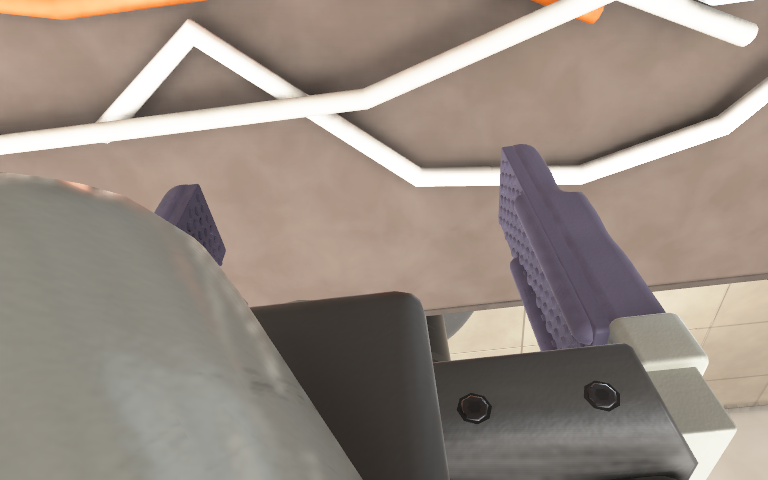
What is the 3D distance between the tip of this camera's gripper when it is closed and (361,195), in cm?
25.1

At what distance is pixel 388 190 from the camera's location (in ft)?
1.328

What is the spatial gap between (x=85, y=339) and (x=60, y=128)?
392 mm

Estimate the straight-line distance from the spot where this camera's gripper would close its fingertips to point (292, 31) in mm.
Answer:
217

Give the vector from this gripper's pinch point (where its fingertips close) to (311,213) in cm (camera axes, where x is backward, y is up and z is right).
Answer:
(-26.0, 1.0, -5.4)

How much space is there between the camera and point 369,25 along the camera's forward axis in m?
0.323

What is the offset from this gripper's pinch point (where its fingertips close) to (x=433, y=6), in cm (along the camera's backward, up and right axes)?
(-15.9, 14.2, 4.3)

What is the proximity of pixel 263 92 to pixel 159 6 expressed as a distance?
8.2 centimetres

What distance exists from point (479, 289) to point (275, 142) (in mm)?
245

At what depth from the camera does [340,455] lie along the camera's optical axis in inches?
1.16

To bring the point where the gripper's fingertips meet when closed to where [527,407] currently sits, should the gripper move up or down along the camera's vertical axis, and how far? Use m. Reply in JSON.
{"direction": "down", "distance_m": 0.036}

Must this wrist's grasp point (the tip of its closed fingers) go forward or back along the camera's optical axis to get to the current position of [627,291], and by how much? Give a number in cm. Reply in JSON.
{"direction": "back", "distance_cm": 6.4}

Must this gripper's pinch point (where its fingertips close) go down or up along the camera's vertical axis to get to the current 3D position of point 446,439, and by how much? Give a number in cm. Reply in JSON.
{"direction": "down", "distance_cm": 4.0}

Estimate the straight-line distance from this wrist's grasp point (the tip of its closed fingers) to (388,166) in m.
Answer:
0.219

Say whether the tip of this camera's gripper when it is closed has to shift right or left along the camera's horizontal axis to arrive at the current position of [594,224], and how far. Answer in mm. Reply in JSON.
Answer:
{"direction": "right", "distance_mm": 59}

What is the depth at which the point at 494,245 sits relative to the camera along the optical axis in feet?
1.461

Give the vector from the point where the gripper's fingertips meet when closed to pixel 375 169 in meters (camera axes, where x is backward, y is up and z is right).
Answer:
(-0.234, 0.045, 0.003)

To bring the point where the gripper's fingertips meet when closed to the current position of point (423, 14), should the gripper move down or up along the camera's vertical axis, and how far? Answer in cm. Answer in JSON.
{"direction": "up", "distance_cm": 13.8}

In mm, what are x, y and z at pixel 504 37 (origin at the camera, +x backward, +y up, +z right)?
(-289, 123, 73)

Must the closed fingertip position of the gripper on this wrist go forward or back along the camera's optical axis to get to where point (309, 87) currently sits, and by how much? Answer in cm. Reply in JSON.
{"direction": "forward", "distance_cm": 19.1}
